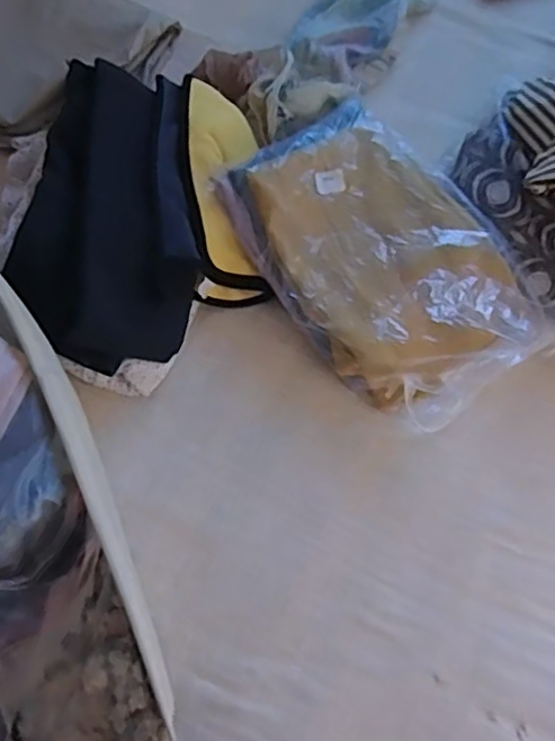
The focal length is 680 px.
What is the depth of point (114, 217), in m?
0.695
